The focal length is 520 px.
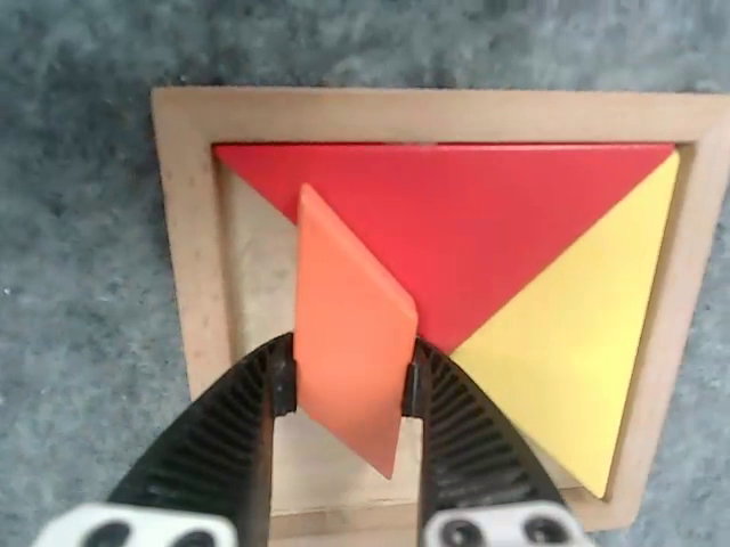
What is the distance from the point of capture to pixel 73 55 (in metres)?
0.101

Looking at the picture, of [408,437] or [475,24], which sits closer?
[475,24]

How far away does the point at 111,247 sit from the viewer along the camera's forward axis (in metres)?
0.116

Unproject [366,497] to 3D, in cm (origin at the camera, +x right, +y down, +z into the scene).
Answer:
(0.2, 6.6, 14.9)

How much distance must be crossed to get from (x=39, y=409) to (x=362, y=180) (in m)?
0.096

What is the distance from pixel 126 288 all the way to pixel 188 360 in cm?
2.2

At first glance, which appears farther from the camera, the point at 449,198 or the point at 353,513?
the point at 353,513

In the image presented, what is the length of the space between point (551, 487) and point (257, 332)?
72 millimetres

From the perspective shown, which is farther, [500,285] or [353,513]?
[353,513]

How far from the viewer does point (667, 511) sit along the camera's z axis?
0.591ft

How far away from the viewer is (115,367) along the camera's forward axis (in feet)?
0.413

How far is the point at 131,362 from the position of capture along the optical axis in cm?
12.6

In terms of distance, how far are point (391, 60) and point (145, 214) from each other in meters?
0.063

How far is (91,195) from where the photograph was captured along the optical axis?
111 mm

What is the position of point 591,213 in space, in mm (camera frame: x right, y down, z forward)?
(54, -13, 122)

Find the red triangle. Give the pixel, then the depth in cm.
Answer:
(456, 227), 11.8 cm

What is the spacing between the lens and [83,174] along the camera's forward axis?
110 millimetres

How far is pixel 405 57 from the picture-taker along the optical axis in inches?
4.34
